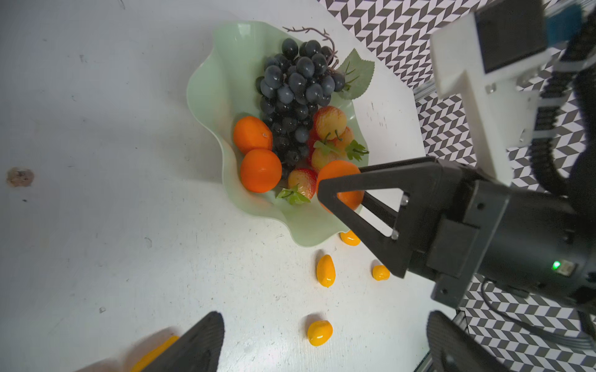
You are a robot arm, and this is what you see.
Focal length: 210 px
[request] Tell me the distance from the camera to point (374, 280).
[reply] Approx. 37.7 cm.
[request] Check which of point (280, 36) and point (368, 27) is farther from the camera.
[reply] Point (368, 27).
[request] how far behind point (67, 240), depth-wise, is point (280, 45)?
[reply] Approx. 9.1 cm.
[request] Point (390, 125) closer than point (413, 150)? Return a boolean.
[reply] True
